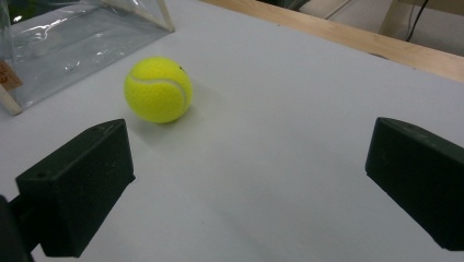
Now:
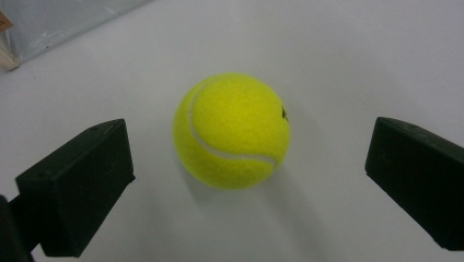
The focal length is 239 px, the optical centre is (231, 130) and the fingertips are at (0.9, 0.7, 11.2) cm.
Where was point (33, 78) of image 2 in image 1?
[30, 119]
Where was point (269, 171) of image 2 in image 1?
[179, 92]
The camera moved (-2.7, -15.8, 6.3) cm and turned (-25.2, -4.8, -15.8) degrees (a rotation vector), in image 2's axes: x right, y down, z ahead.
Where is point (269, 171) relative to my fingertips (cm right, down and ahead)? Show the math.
Match in image 1: (179, 92)
Lens distortion: small
Without the rotation = (179, 92) rotated by (25.2, 4.8, 15.8) degrees = (222, -43)
Parallax in y = -43 - 171 = -214 px
Pixels from centre = -43 - 130 = -173 px
Depth = (focal length · move down - pixels from centre · move ahead) / parallax = (239 · (-15.8) - (-173) · 6.3) / (-214) = (-3776.2 - (-1089.9)) / (-214) = -2686.3 / (-214) = 12.6 cm
Right of the camera = (x - centre x) · depth / focal length = (269 - 231) · 12.6 / 239 = 2.0 cm
Down from the camera = (y - centre y) · depth / focal length = (171 - 130) · 12.6 / 239 = 2.2 cm
Offset = (right, down, depth) - fingertips = (2.0, 2.2, 12.6) - (0.9, 0.7, 11.2) = (1.1, 1.5, 1.4) cm
If I closed now, would that point be between the fingertips? no
